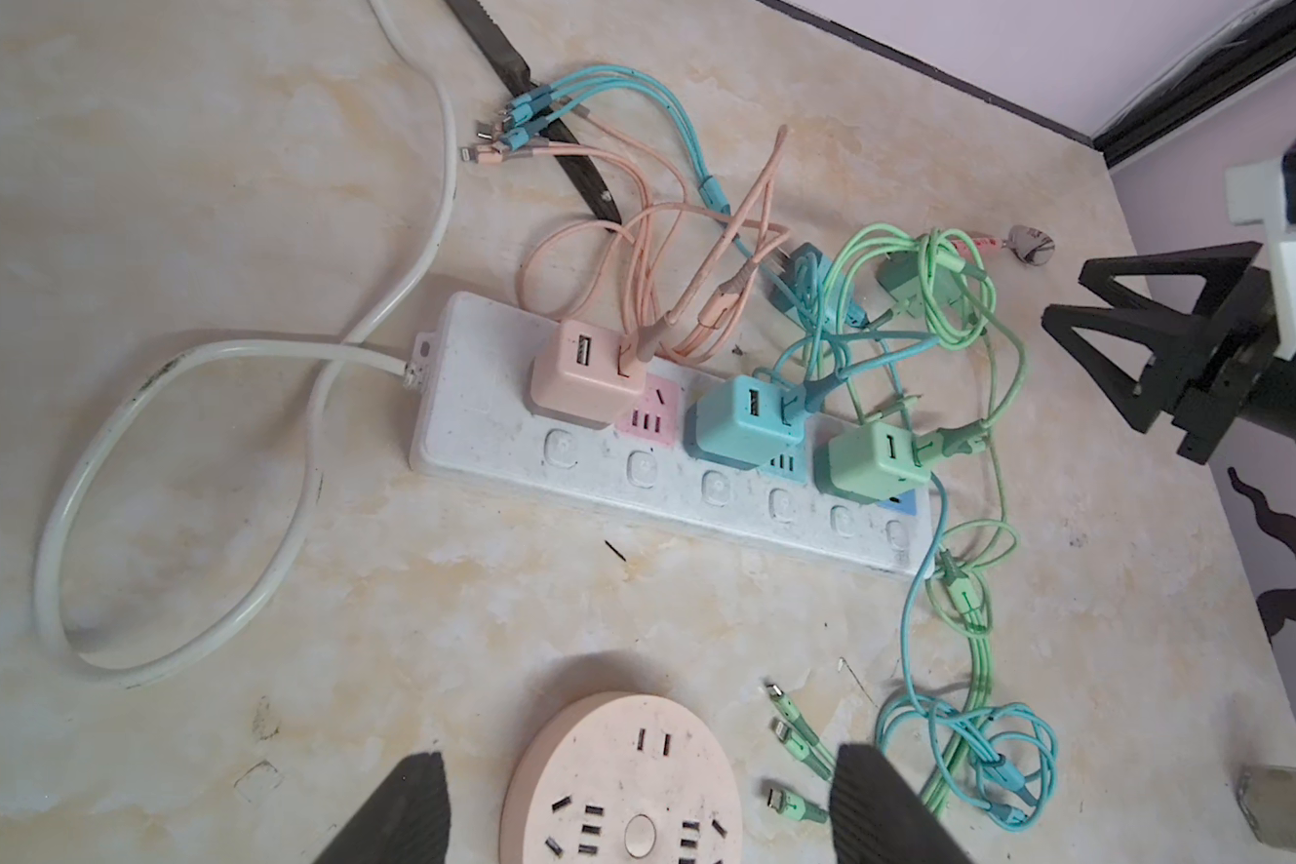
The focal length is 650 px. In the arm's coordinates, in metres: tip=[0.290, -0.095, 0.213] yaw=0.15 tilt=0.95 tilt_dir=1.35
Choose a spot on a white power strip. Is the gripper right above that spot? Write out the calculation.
White power strip: pixel (628, 471)
Spot straight below the gripper: (410, 738)
Error right in the image ≈ 0.082 m
Error up in the image ≈ 0.108 m
Image right, in the arm's axes = (cos(yaw), sin(yaw)) = (cos(0.15), sin(0.15)) = (0.989, 0.149)
Image up, in the arm's axes = (-sin(yaw), cos(yaw)) = (-0.149, 0.989)
Move = error right × image right + error up × image up = 0.082 × (0.989, 0.149) + 0.108 × (-0.149, 0.989) = (0.065, 0.119) m
Target = tip + move = (0.290, -0.095) + (0.065, 0.119) = (0.355, 0.024) m
Length of the move = √(0.065² + 0.119²) = 0.136 m
Lined up (within 0.02 m)? 0.136 ≥ 0.02, so no
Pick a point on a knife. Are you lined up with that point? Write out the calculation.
Knife: pixel (511, 68)
Spot straight below the gripper: (410, 738)
Error right in the image ≈ 0.015 m
Error up in the image ≈ 0.331 m
Image right, in the arm's axes = (cos(yaw), sin(yaw)) = (cos(0.15), sin(0.15)) = (0.989, 0.149)
Image up, in the arm's axes = (-sin(yaw), cos(yaw)) = (-0.149, 0.989)
Move = error right × image right + error up × image up = 0.015 × (0.989, 0.149) + 0.331 × (-0.149, 0.989) = (-0.034, 0.330) m
Target = tip + move = (0.290, -0.095) + (-0.034, 0.330) = (0.256, 0.235) m
Length of the move = √((-0.034)² + 0.330²) = 0.332 m
Lined up (within 0.02 m)? 0.332 ≥ 0.02, so no
